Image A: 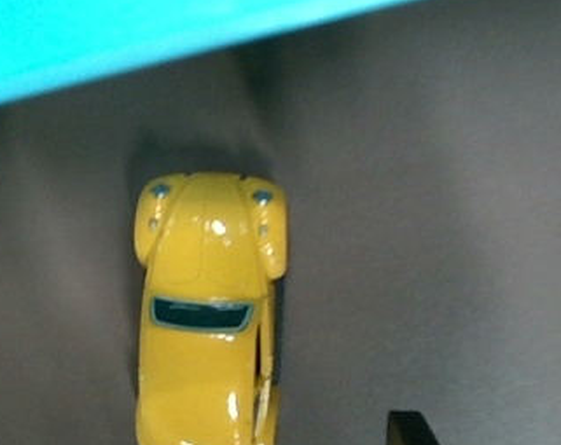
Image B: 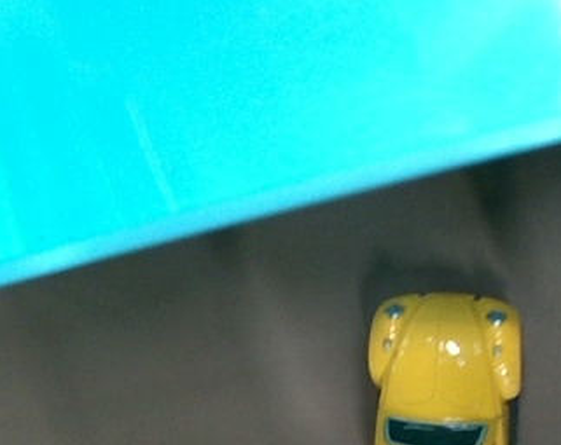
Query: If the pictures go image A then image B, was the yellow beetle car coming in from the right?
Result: No
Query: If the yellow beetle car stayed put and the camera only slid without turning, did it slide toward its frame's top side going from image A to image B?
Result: Yes
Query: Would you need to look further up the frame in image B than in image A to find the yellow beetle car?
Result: No
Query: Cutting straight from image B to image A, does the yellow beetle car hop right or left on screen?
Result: Left
